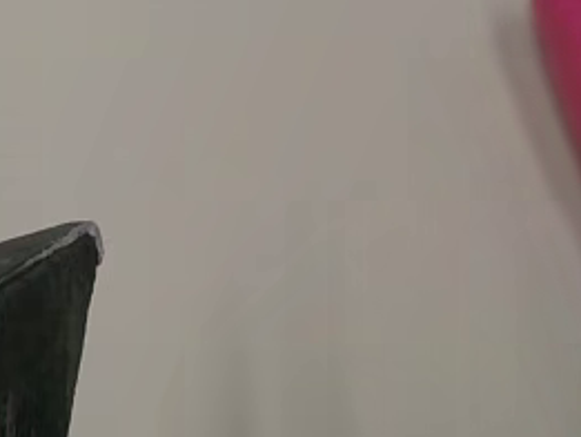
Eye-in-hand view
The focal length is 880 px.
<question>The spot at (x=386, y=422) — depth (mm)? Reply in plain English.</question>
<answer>The estimated depth of the spot at (x=386, y=422) from the camera is 172 millimetres.</answer>
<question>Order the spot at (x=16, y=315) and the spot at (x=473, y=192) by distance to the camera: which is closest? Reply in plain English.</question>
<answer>Between the spot at (x=473, y=192) and the spot at (x=16, y=315), the nearer to the camera turns out to be the spot at (x=16, y=315).</answer>
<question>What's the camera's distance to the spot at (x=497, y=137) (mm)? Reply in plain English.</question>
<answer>Seen from the camera, the spot at (x=497, y=137) lies at a depth of 209 millimetres.</answer>
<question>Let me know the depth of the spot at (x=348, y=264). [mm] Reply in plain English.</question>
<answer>The estimated depth of the spot at (x=348, y=264) from the camera is 192 millimetres.</answer>
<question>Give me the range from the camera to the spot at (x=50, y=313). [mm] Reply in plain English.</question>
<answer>The depth of the spot at (x=50, y=313) is 87 millimetres.</answer>
